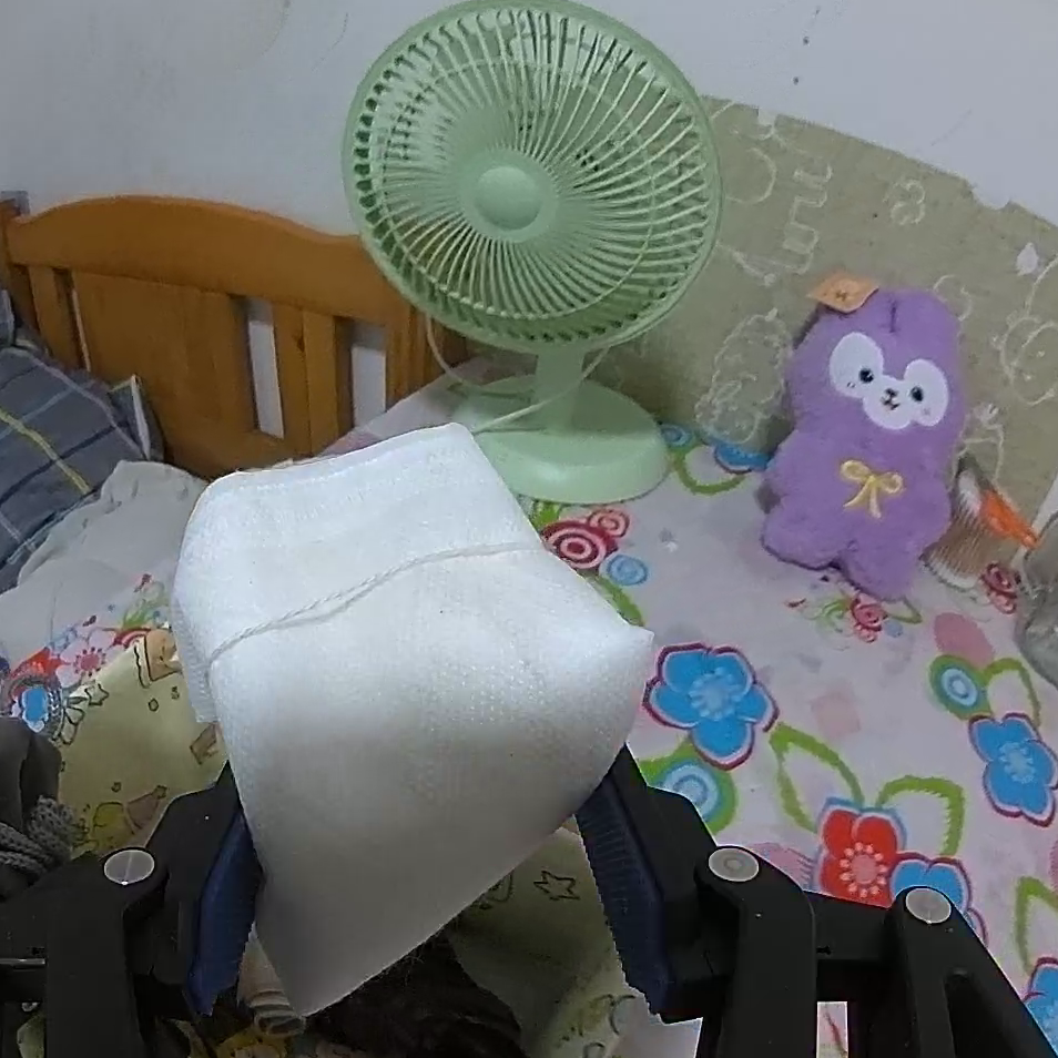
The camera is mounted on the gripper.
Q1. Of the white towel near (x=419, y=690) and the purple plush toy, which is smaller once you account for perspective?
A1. The white towel

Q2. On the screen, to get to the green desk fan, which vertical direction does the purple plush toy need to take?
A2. Up

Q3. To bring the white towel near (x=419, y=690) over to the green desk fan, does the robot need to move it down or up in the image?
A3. Up

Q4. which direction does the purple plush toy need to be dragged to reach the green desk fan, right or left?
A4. Left

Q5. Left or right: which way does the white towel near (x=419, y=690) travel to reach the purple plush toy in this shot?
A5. Right

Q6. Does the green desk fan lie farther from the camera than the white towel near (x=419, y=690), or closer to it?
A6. Farther

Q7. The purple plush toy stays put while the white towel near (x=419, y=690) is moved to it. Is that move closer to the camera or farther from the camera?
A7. Farther

